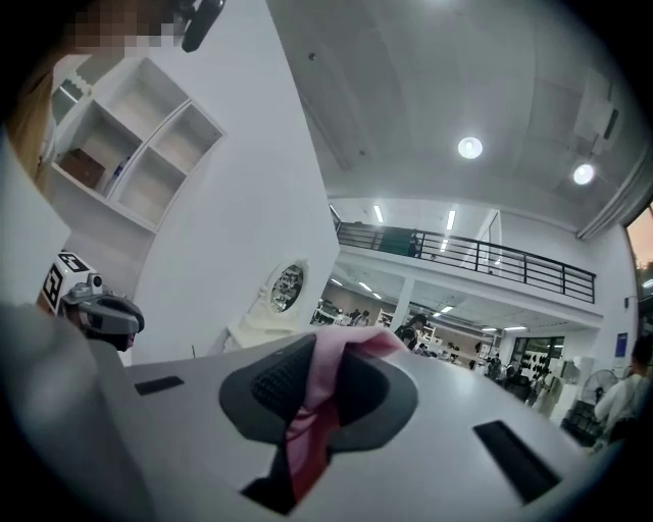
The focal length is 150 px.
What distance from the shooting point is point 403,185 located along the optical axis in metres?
4.96

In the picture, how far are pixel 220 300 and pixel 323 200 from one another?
1.56 m

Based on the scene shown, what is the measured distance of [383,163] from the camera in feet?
15.35

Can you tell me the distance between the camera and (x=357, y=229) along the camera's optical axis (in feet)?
16.49

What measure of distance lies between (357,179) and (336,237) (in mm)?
4840

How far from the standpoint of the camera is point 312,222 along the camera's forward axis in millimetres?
1782

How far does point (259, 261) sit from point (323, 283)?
3.767 ft

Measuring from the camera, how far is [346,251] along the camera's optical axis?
4.54 metres

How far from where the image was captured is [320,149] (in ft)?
17.22

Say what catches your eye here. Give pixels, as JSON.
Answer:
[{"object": "pink cloth", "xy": [313, 409]}]

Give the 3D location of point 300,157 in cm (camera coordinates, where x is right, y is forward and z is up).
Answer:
(-23.3, 140.9, 106.3)

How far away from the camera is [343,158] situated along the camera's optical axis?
525.1cm

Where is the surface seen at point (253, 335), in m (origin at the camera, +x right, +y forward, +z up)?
(-0.623, 1.237, -0.676)

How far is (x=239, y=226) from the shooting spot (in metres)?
1.11

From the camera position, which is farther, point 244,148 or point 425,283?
point 425,283

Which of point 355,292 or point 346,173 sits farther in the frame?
point 355,292

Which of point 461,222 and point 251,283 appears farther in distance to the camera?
point 461,222

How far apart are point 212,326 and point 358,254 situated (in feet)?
12.56
